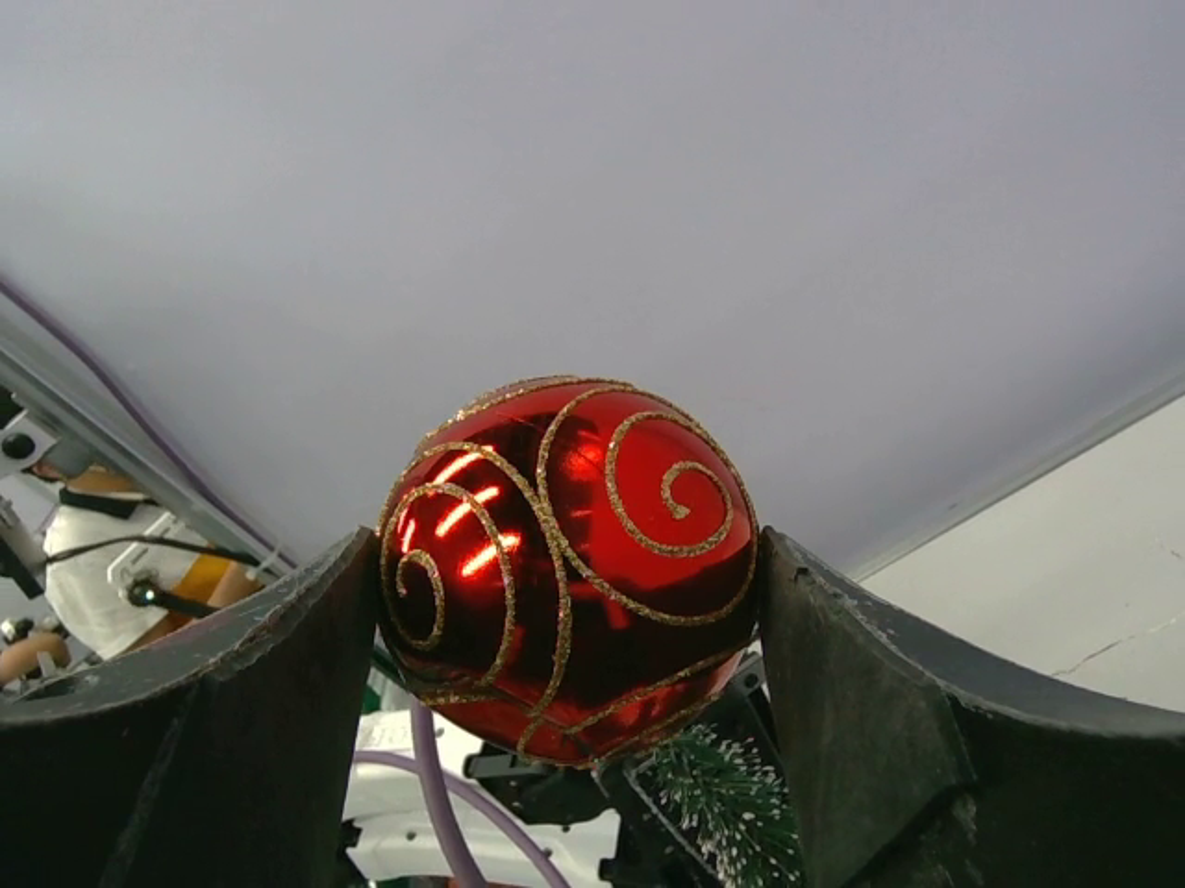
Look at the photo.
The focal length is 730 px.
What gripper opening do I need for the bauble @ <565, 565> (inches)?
2.7 inches.

